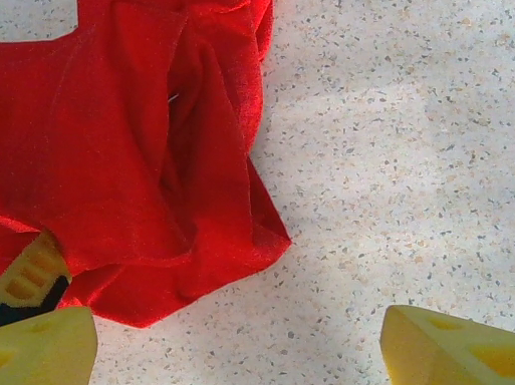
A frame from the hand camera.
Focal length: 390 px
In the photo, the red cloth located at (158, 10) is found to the left of the gripper.
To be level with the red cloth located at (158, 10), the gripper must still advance 0.09 m.
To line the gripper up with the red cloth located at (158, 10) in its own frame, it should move 0.03 m left and 0.06 m up.
